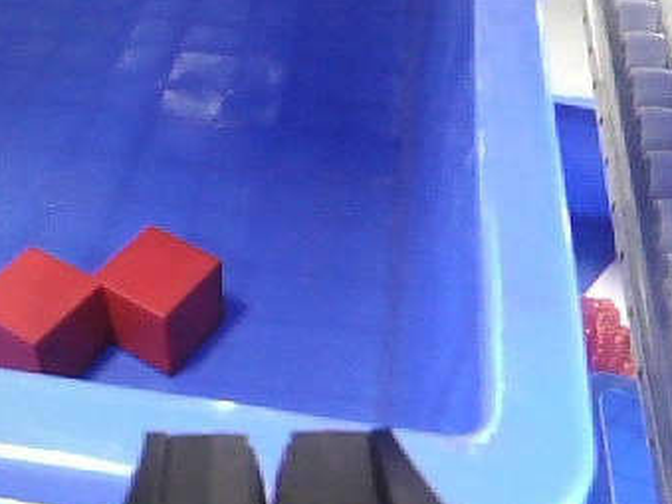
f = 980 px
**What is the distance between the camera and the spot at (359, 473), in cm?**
Looking through the camera, the spot at (359, 473) is about 10.1 cm away.

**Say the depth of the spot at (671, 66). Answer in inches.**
The range from the camera to the spot at (671, 66) is 23.0 in.

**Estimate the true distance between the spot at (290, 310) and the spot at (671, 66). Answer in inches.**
Taking depth into account, the spot at (290, 310) and the spot at (671, 66) are 12.1 in apart.

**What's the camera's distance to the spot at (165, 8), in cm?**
The spot at (165, 8) has a depth from the camera of 56.2 cm.

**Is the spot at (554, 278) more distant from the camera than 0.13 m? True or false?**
True.

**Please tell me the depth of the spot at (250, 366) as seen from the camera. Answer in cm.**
Along the camera's viewing axis, the spot at (250, 366) is 38.0 cm out.

